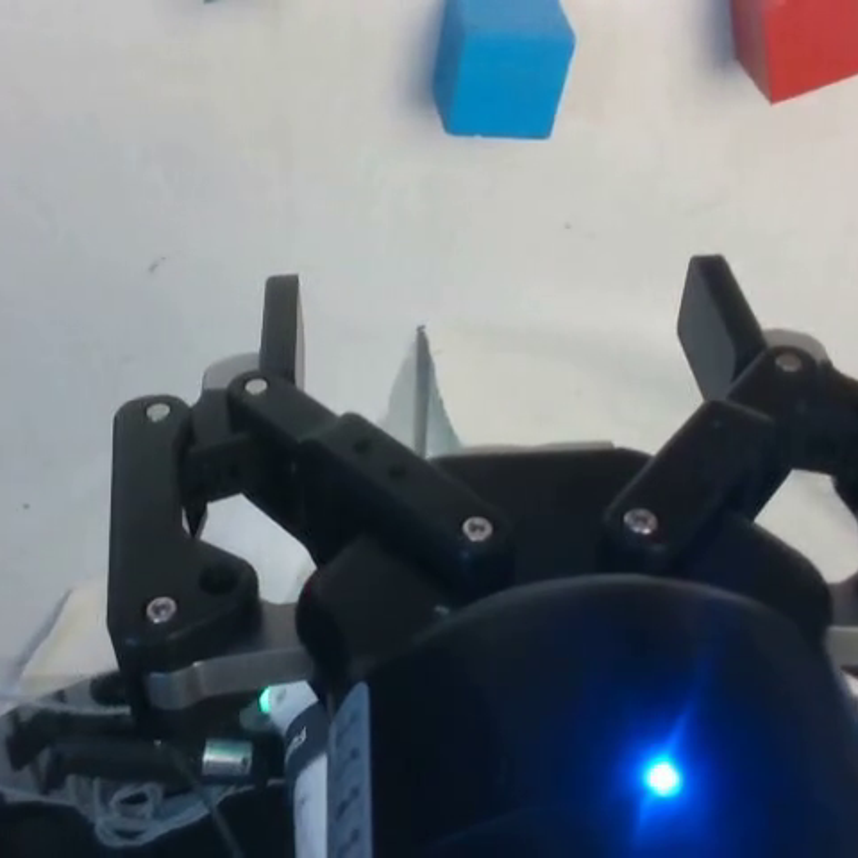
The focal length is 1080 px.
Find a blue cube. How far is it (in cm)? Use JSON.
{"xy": [503, 49], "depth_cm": 47.1}
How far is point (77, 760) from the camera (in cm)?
88.8
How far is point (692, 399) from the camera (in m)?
0.690
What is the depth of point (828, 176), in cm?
58.7
